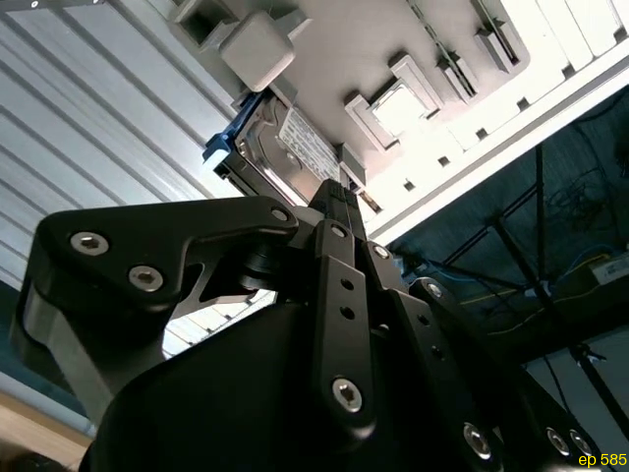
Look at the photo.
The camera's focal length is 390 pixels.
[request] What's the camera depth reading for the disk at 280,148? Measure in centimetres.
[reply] approximately 24.6 cm
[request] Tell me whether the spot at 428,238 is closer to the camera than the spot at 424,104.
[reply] no
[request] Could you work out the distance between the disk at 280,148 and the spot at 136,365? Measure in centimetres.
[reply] approximately 19.3 cm
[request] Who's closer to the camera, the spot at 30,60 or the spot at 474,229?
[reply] the spot at 30,60
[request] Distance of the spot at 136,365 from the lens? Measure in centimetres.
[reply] approximately 6.9 cm
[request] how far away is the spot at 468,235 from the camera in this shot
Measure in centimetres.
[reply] approximately 134.1 cm
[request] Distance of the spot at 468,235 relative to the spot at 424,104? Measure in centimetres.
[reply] approximately 111.7 cm
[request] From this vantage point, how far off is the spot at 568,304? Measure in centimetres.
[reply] approximately 149.5 cm
